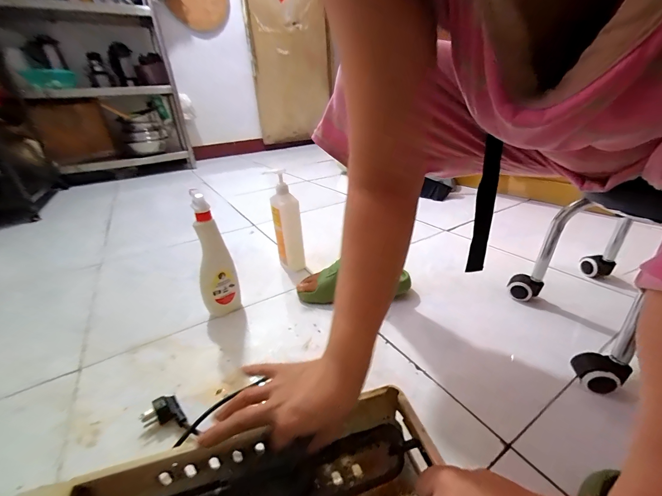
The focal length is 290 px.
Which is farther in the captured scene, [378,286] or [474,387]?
[474,387]

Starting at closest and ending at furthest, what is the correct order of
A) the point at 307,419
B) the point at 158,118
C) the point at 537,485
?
the point at 307,419 → the point at 537,485 → the point at 158,118

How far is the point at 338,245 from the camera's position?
1161 millimetres

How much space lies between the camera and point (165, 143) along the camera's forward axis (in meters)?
2.173

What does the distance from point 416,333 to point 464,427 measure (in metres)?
0.164

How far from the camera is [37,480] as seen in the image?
0.366 meters

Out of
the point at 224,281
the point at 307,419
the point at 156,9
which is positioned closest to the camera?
the point at 307,419

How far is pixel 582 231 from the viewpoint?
658 millimetres

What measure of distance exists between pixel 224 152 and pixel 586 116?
8.799ft

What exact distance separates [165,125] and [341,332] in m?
2.485

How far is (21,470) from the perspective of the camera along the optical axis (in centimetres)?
36.8

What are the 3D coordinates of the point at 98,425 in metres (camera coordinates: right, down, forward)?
(-0.336, 0.256, 0.423)

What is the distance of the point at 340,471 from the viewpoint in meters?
0.340

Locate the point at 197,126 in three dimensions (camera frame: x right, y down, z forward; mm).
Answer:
(-1115, -1017, 2439)

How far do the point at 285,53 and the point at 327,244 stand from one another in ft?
6.952

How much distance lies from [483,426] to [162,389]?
48.2cm

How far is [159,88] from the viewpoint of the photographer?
2.223 metres

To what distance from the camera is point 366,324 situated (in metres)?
0.309

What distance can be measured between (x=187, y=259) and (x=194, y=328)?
41.4 cm

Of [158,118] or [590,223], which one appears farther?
[158,118]

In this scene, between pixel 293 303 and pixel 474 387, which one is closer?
pixel 474 387

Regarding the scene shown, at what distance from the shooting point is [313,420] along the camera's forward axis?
0.930 feet

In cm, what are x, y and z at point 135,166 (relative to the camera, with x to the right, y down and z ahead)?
(-126.2, -52.5, 189.1)
